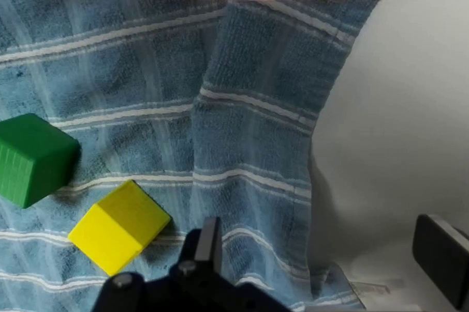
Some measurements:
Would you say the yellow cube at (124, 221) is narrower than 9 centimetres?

Yes.

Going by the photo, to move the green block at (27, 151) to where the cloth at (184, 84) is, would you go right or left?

right

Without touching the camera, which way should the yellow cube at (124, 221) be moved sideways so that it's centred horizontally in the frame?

right

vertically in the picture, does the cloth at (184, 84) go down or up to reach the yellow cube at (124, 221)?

down

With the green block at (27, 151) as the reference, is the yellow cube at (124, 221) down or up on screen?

down

